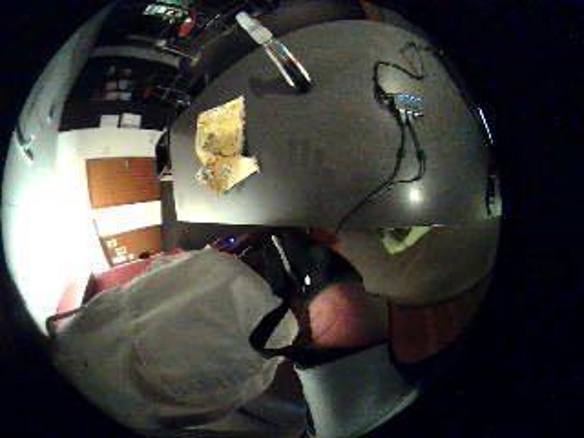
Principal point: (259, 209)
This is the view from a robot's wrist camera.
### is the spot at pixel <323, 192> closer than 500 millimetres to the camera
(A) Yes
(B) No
A

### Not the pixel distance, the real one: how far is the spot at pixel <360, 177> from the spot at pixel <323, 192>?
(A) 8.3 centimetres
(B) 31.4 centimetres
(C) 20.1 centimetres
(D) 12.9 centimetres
A

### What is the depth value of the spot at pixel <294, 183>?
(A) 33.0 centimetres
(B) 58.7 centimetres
A

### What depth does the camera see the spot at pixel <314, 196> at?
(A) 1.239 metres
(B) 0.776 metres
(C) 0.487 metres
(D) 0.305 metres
D

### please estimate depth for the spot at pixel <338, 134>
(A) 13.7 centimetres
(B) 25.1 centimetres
B

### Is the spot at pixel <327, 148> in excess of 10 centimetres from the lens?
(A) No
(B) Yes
B

